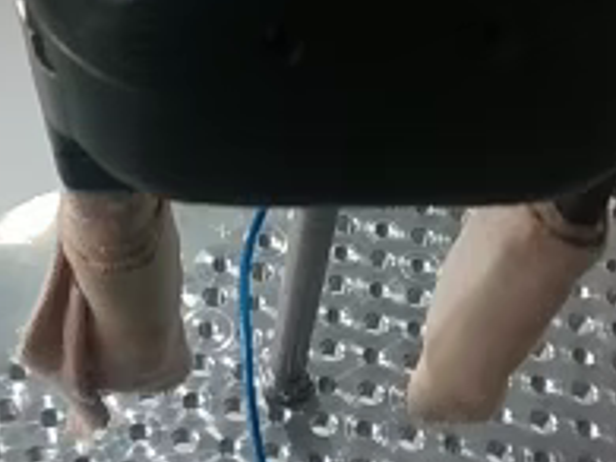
> If I'm looking through this camera, how far away is the spot at (336, 295)?
Roughly 33.6 centimetres
> What is the distance between the camera and the thin metal post at (295, 308)?
Roughly 27.2 centimetres
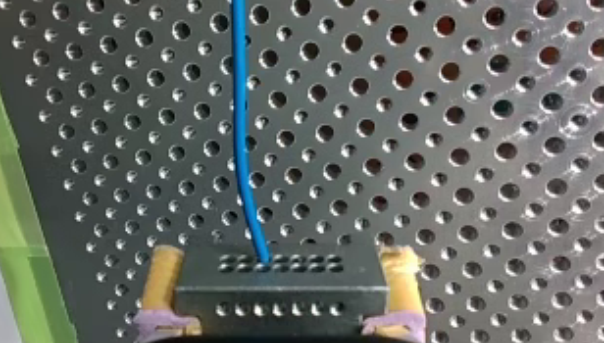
> If I'm looking through this camera, how far away is the perforated table at (493, 130)?
Roughly 27.2 centimetres
> What is the distance between the camera and the spot at (369, 202)?
Roughly 29.7 centimetres
